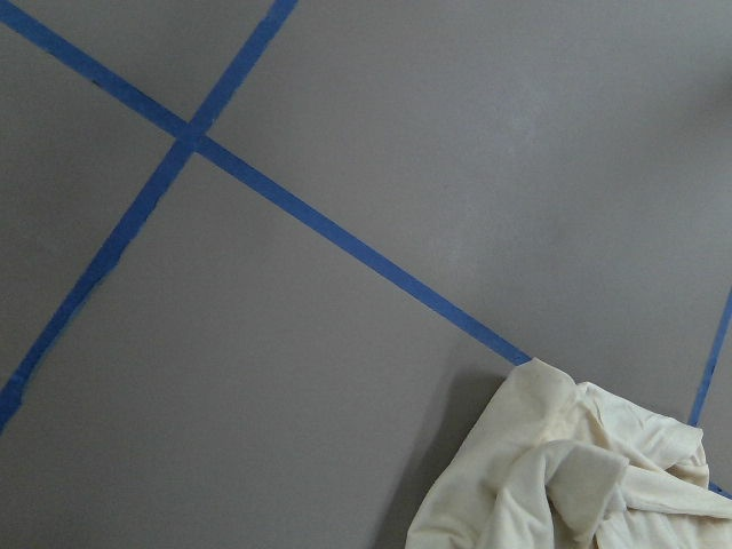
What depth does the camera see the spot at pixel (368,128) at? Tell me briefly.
The z-distance from the camera to the spot at pixel (368,128) is 30.3cm.
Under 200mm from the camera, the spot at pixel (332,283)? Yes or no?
no
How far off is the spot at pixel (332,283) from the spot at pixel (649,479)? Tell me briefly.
The estimated distance from the spot at pixel (332,283) to the spot at pixel (649,479) is 24.2cm.
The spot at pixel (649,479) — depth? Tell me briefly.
The spot at pixel (649,479) has a depth from the camera of 34.0cm.
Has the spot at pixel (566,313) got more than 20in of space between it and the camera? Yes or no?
no
